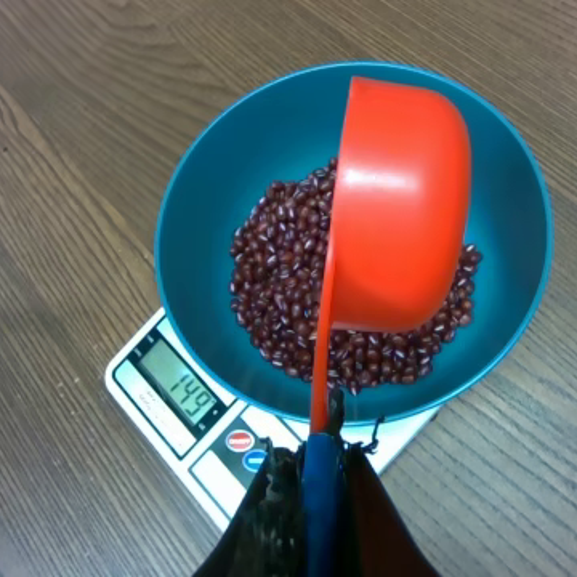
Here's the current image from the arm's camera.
How far away is the white scale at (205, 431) from the hand's fingertips? Use meters. Roughly is fine. Answer in JSON. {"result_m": 0.20}
Give the lateral move that would center the gripper on the light blue bowl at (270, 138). Use meters. Roughly is fine. Answer in JSON. Count right as positive. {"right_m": -0.03}
Along the approach vector, what's the offset from the TCP to the light blue bowl? Use meters. Roughly is fine. Answer in JSON. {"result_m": 0.20}
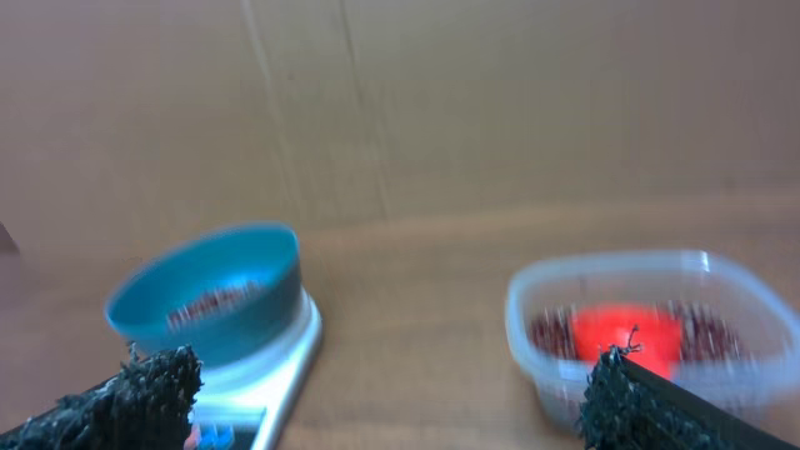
How far away is the light blue bowl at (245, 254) from the hand's fingertips? Use meters. Roughly is fine. Answer in JSON. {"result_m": 0.38}
Give the lateral move that would center the gripper on the white scale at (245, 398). Use meters. Roughly is fine. Answer in JSON. Count right as positive. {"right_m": -0.12}
Along the approach vector, what's the offset from the TCP to the orange scoop? Use meters. Roughly is fine. Answer in JSON. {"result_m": 0.16}
